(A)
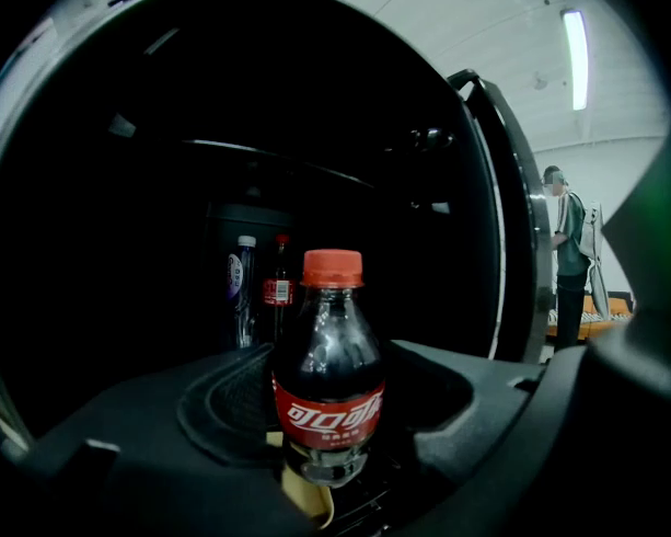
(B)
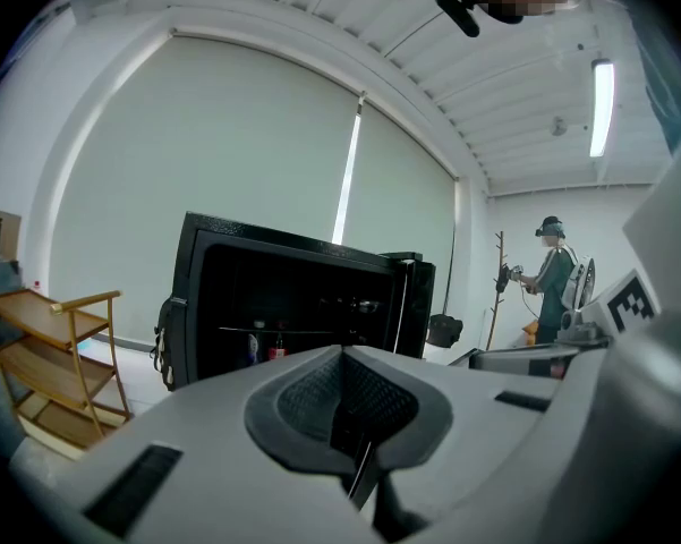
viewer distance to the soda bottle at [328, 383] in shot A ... 8 cm
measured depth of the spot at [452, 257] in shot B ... 206 cm
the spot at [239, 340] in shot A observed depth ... 26 cm
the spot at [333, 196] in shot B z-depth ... 107 cm
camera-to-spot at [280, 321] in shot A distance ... 29 cm
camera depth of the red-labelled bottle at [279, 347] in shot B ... 47 cm
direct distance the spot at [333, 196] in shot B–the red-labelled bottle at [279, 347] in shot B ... 95 cm
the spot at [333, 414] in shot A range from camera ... 8 cm
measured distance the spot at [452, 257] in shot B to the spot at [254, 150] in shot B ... 243 cm
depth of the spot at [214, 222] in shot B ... 18 cm
